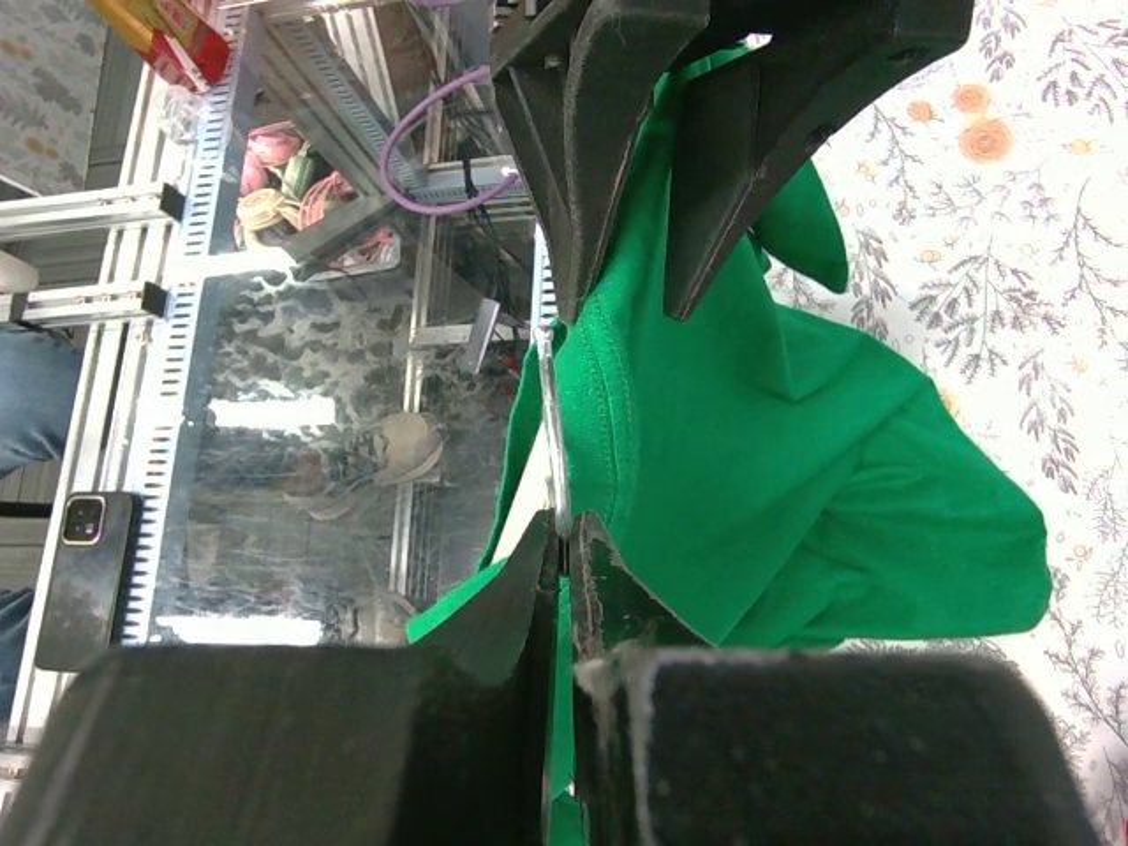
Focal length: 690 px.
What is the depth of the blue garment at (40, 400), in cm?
73.3
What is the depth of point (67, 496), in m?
0.646
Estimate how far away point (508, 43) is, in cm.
18.7
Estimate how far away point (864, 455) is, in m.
0.494
